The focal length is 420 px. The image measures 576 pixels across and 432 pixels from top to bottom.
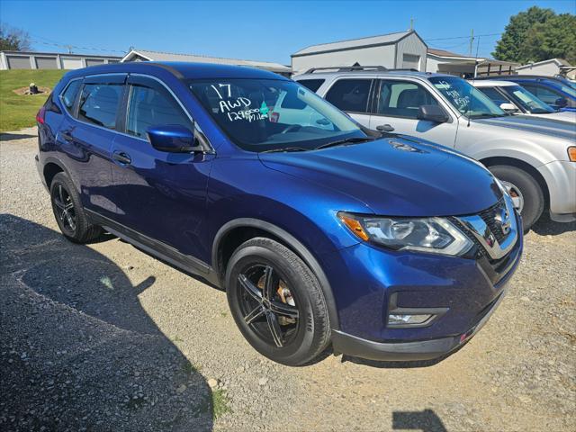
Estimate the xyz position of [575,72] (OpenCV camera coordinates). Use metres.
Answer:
(33.35, -16.65, 49.16)

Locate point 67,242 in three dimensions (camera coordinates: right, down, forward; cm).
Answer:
(-244, 29, 468)

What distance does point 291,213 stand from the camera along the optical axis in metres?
2.33

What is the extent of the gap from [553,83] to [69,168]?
10.8m

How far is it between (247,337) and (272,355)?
25 cm

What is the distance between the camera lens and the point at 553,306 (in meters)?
3.42

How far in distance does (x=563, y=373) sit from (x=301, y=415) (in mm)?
1679

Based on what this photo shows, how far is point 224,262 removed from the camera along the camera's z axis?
2900 mm

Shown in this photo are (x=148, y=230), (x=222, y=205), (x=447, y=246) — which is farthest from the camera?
(x=148, y=230)

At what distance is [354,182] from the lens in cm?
236

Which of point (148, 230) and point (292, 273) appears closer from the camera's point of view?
point (292, 273)

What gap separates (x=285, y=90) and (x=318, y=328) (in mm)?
2198

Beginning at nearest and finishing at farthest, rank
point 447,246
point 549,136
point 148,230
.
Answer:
1. point 447,246
2. point 148,230
3. point 549,136

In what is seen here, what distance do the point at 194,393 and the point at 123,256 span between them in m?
2.26

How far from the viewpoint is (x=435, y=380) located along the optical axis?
2.60 metres

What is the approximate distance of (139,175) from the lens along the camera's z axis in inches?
127

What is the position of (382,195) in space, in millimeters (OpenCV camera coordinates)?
(503, -107, 2246)

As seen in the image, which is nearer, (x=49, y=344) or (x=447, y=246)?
(x=447, y=246)

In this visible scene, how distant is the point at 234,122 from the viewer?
2.96 m

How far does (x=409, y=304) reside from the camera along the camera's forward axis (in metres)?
2.15

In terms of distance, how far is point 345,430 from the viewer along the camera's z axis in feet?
7.31

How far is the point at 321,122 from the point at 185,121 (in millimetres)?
1137

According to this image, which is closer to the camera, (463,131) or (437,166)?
(437,166)
